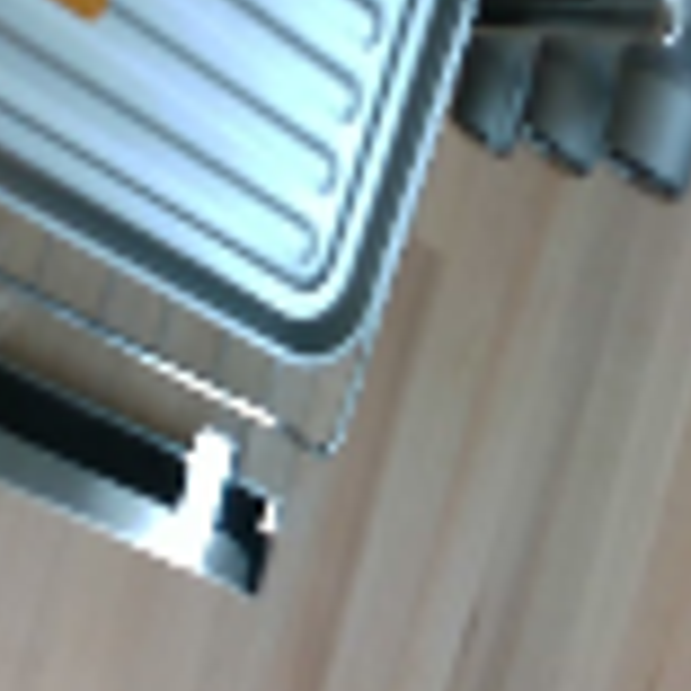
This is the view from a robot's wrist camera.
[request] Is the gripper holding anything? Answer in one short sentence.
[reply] It doesn't appear to be holding anything that can be seen here.
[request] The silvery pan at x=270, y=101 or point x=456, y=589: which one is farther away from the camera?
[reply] point x=456, y=589
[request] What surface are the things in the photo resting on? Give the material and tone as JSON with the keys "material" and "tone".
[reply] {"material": "wood", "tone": "light brown"}
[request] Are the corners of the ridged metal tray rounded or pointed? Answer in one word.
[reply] Rounded
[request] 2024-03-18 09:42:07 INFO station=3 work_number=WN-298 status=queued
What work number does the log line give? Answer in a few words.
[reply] WN-298
